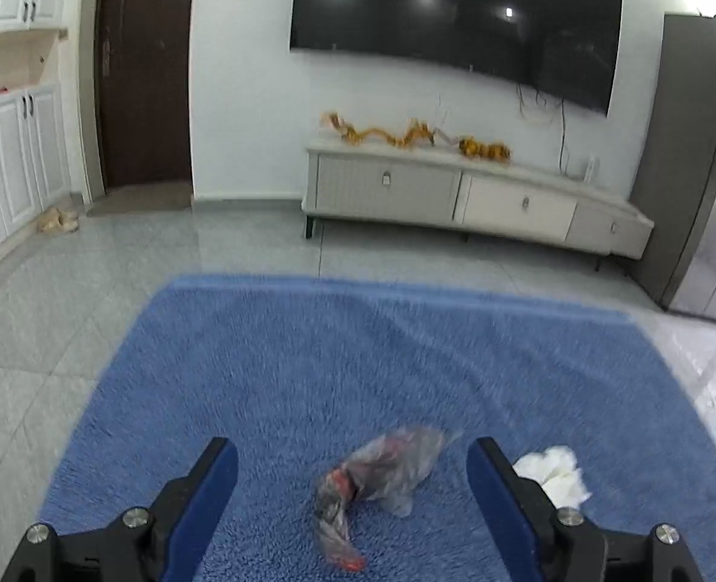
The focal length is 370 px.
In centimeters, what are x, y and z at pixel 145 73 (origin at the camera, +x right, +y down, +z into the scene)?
(-134.1, -147.2, 183.0)

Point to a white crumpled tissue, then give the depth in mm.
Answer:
(556, 470), 192 mm

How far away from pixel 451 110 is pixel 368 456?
67.27 inches

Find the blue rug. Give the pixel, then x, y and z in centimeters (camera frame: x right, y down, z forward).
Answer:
[359, 358], at (0.1, 5.4, 29.7)

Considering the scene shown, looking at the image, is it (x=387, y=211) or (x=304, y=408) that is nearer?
(x=304, y=408)

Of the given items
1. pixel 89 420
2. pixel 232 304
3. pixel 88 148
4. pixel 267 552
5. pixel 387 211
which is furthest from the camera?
pixel 88 148

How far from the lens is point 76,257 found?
1377 mm

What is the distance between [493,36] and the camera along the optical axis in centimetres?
131.6

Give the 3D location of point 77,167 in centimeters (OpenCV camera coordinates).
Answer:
(-187.5, -92.6, 190.6)

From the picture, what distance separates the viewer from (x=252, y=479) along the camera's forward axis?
19.6 centimetres

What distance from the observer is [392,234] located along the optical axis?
1719 millimetres

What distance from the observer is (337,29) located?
130.3 centimetres

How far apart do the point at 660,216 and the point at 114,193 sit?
3.375 meters

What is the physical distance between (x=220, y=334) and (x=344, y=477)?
0.171 metres

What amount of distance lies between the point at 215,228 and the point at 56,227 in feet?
3.524

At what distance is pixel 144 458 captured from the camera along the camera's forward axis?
7.57 inches

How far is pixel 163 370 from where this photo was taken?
0.260 meters

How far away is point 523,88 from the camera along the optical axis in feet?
4.905

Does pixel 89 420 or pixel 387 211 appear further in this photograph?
pixel 387 211

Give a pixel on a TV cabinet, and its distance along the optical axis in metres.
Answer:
(474,194), 1.520 metres
